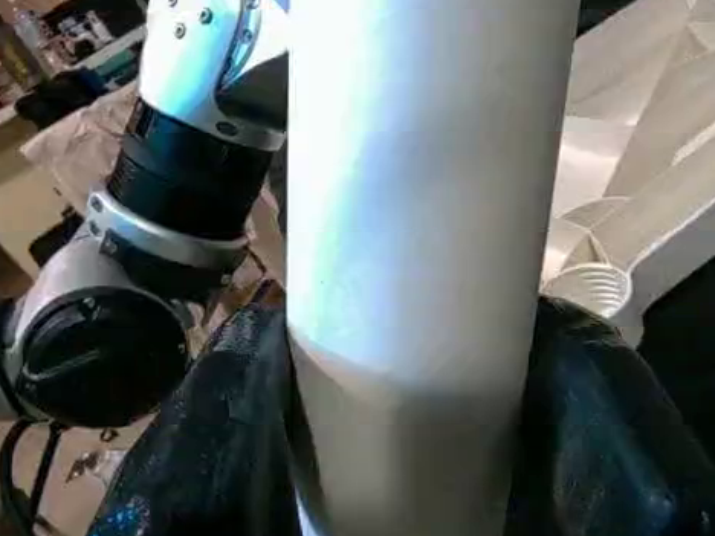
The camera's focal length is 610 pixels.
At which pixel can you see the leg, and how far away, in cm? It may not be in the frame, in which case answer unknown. (417, 216), 7.5 cm
